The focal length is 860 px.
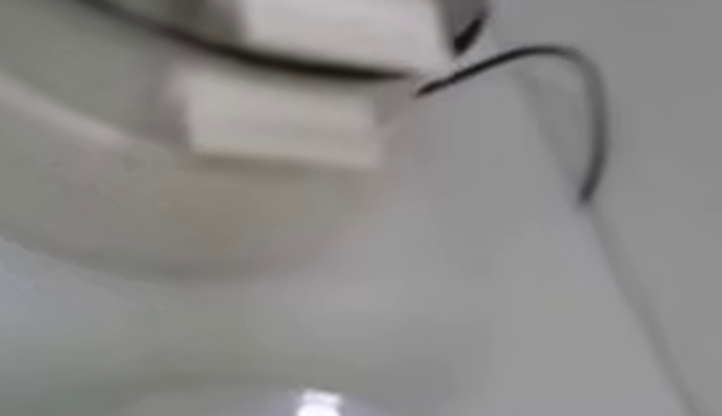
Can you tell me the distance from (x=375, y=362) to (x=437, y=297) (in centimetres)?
7.4

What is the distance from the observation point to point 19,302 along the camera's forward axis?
411 mm

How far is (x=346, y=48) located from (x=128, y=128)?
11.3cm

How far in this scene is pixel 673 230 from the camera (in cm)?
58.7

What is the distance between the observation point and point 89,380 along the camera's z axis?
0.396m

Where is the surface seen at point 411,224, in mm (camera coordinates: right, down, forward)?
(34, 11, 559)

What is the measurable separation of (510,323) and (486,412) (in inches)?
2.97

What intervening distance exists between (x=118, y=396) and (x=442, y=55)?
0.203m

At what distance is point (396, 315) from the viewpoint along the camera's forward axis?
49.5 centimetres

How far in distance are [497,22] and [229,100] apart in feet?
1.587

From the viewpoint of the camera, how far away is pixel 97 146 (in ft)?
1.271

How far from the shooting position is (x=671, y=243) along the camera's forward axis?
58.7cm

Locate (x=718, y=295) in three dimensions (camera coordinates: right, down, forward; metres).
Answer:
(0.240, 0.057, 0.547)

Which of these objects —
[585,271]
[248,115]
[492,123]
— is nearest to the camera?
[248,115]

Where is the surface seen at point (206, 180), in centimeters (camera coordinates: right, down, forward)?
(-6.5, -1.1, 40.3)

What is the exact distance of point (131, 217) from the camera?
0.415m

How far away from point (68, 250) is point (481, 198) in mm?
277

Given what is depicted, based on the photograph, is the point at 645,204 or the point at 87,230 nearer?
the point at 87,230

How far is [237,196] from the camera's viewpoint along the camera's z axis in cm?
41.9

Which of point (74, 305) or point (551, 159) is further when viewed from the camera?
point (551, 159)

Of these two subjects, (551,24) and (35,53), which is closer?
(35,53)

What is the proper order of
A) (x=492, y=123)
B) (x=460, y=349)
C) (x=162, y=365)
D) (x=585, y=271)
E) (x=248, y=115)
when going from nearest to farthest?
(x=248, y=115) → (x=162, y=365) → (x=460, y=349) → (x=585, y=271) → (x=492, y=123)

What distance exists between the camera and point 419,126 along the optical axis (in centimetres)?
63.5
